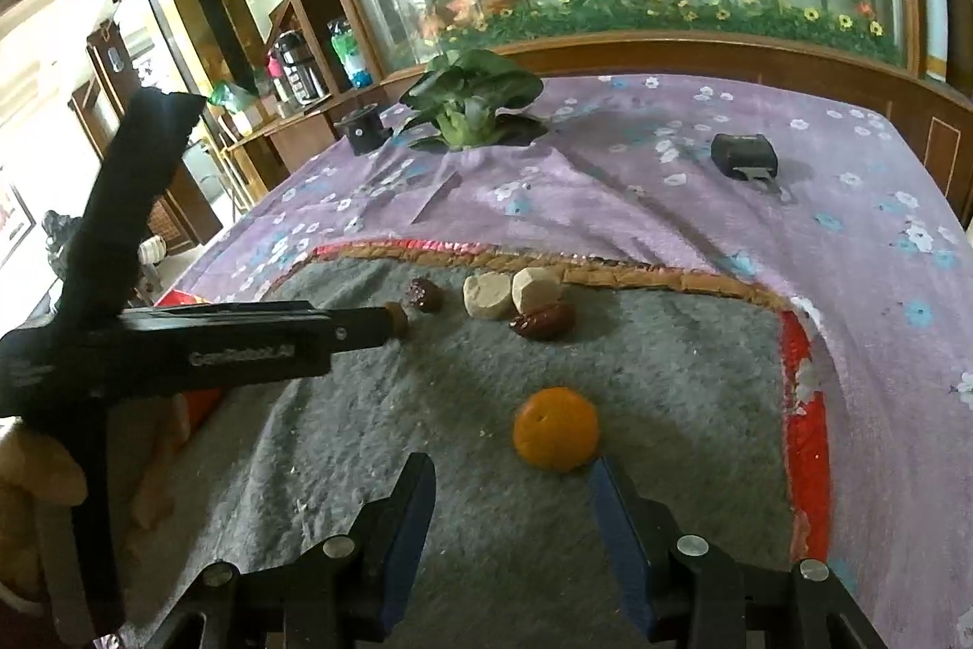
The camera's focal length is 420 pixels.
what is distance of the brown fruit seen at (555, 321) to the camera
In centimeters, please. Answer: 20.7 cm.
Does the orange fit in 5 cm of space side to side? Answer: Yes.
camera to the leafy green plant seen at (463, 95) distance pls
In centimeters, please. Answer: 36.4 cm.
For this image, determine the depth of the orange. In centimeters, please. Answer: 15.2 cm.
